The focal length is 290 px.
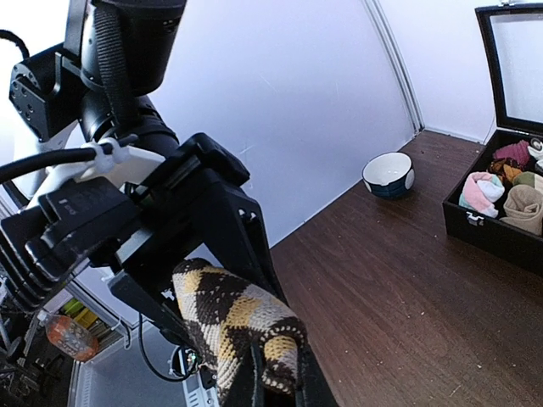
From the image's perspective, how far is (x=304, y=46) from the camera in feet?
1.935

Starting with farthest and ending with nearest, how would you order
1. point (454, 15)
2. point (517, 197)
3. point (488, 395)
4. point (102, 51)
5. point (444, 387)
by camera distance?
1. point (454, 15)
2. point (517, 197)
3. point (444, 387)
4. point (488, 395)
5. point (102, 51)

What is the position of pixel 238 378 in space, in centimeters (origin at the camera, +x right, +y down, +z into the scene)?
(-1.0, 4.9, 6.8)

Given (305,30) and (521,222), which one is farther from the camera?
(305,30)

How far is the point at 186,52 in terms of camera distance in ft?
1.672

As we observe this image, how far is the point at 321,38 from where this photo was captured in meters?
0.596

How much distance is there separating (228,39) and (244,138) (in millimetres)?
221

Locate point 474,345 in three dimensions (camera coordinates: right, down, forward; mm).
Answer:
(262, 190, 283)

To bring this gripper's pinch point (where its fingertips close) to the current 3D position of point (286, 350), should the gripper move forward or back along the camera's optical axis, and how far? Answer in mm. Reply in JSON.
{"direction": "back", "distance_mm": 18}

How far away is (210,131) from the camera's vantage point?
0.589 meters

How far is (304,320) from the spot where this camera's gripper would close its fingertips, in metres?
0.406

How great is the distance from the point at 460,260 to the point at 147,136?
0.461 m

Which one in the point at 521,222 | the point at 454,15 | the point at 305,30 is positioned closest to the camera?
the point at 521,222

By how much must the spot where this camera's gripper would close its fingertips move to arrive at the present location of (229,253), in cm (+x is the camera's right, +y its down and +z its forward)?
(-2.3, -3.1, 3.7)

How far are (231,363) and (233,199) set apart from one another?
0.075 meters

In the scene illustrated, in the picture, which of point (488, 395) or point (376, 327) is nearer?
point (488, 395)

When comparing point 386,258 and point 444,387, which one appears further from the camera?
point 386,258

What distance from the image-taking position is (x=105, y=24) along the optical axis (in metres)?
0.097

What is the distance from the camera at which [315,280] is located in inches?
20.74

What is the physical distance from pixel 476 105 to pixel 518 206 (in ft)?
1.071

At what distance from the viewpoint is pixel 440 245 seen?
17.17 inches

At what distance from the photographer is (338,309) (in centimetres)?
45.2

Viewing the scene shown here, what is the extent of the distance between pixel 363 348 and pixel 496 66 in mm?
542

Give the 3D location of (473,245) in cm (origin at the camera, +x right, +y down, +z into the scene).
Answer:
(32.6, 7.3, 39.6)

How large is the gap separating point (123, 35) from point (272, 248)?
592 mm

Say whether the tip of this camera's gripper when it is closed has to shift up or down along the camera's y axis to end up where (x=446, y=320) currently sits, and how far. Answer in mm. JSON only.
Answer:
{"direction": "down", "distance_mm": 115}

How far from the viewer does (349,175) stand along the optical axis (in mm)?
745
